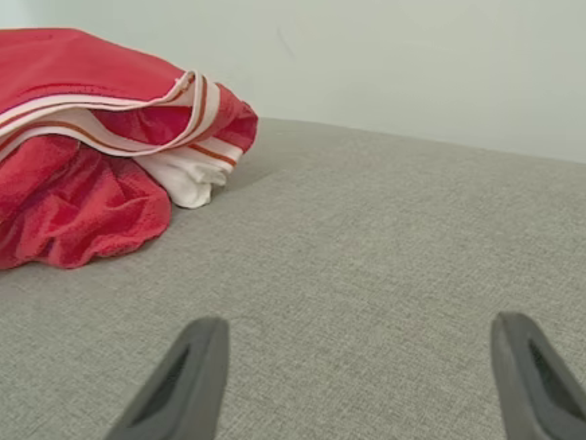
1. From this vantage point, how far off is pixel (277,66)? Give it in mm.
Depth: 842 mm.
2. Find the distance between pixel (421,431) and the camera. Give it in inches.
8.6 in, roughly.
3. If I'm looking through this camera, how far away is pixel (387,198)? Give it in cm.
It's about 39.5 cm away.
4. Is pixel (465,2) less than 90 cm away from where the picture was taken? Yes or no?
Yes.
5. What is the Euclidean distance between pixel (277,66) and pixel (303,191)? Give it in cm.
It's about 45.0 cm.
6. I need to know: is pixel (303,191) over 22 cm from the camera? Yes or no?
Yes.
